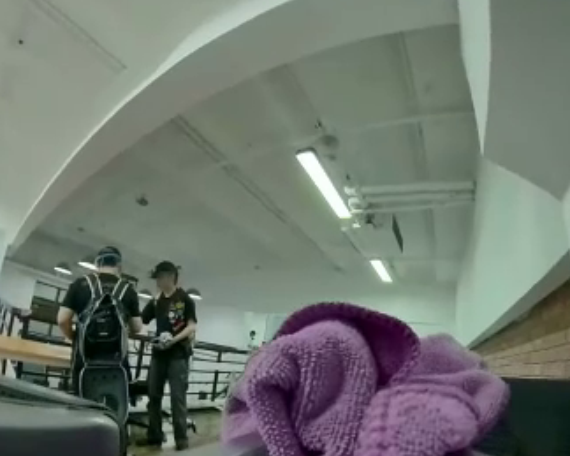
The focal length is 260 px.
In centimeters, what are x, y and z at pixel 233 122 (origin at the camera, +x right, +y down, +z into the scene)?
(-56.3, -113.1, 294.0)

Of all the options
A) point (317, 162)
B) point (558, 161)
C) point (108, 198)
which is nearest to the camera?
point (558, 161)

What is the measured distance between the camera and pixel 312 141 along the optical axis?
8.758 ft

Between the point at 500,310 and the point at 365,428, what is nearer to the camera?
the point at 365,428

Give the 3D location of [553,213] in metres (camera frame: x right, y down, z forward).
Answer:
(0.763, -0.098, 0.556)

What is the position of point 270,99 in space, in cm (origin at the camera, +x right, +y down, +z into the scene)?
(-16.5, -122.0, 257.7)

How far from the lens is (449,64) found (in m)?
1.661

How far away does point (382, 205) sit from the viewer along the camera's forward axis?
2.899 metres

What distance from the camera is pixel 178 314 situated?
8.092ft

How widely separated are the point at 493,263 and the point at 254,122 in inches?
101.29

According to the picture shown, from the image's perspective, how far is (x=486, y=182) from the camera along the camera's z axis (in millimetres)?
1640

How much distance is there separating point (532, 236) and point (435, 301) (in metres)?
4.183

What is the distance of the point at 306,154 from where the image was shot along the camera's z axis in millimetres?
2588

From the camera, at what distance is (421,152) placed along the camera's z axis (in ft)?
8.434

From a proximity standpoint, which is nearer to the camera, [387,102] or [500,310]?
[500,310]

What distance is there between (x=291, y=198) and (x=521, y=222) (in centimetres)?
324.5

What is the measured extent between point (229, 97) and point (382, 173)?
1797 millimetres

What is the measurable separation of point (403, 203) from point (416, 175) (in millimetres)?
413

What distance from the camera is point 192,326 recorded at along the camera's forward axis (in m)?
2.465

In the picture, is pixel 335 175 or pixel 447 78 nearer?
pixel 447 78

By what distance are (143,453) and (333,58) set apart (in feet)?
12.581

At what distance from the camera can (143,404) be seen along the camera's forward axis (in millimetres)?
2770

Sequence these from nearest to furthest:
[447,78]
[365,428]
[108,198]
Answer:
[365,428] < [447,78] < [108,198]
